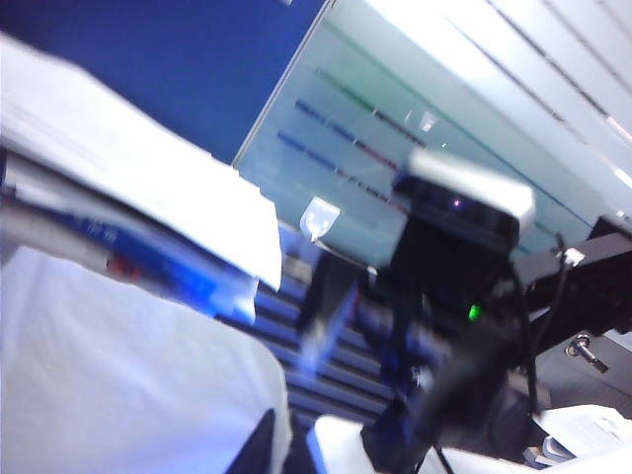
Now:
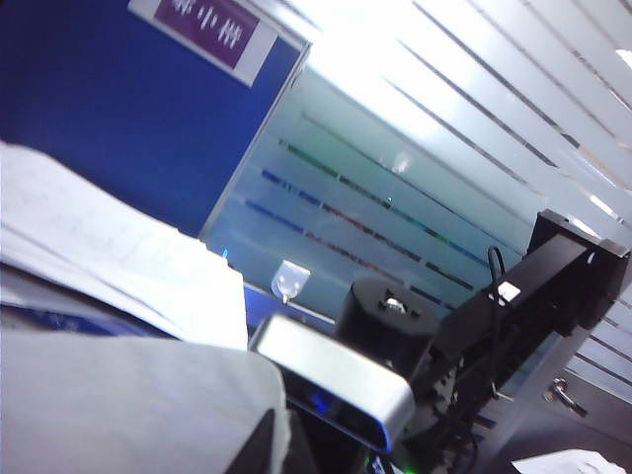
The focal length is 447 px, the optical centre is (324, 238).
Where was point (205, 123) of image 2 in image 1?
[241, 43]
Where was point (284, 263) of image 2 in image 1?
[315, 199]
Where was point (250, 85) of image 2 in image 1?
[288, 3]
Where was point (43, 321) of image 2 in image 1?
[83, 230]
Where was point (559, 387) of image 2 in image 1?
[581, 342]
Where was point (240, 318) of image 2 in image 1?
[273, 243]
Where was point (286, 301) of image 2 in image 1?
[314, 239]
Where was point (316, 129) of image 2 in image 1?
[354, 58]
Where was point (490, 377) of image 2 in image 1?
moved
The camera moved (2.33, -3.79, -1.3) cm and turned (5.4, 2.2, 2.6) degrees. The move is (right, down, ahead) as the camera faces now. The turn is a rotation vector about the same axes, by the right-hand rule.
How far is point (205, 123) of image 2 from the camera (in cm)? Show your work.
In image 1: (241, 43)
Lens distortion: small
With the camera's turn undone = (241, 43) rotated by (-5.4, -2.2, -2.6) degrees = (219, 94)
Disparity in y = 94 - 123 = -29 px
Pixels from centre = 94 - 238 = -144 px
Depth = (focal length * move down - pixels from centre * move ahead) / disparity = (447 * (-3.79) - (-144) * (-1.3)) / (-29) = (-1694.13 - 187.2) / (-29) = -1881.33 / (-29) = 64.9 cm
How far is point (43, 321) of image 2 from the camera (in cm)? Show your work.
In image 1: (83, 230)
Lens distortion: small
With the camera's turn undone = (83, 230) rotated by (-5.4, -2.2, -2.6) degrees = (60, 284)
Disparity in y = 284 - 321 = -37 px
Pixels from centre = 284 - 238 = 46 px
Depth = (focal length * move down - pixels from centre * move ahead) / disparity = (447 * (-3.79) - 46 * (-1.3)) / (-37) = (-1694.13 - (-59.8)) / (-37) = -1634.33 / (-37) = 44.2 cm
